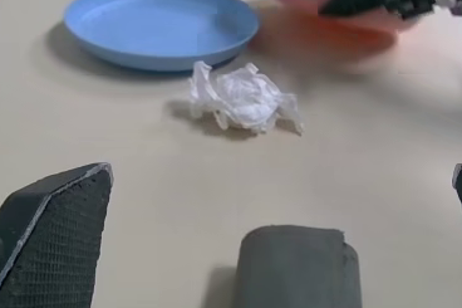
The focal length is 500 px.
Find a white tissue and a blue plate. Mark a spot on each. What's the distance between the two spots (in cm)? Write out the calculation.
White tissue: at (244, 99), depth ≈ 38.2 cm
Blue plate: at (141, 27), depth ≈ 51.7 cm
Offset in the image plane ≈ 13.6 cm
Depth offset = 51.7 - 38.2 = 13.5 cm
Total distance = √(offset in the image plane² + depth offset²) = √(13.6² + 13.5²) = 19.2 cm
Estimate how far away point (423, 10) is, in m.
0.421
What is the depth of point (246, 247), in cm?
25.1
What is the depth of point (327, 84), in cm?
45.7
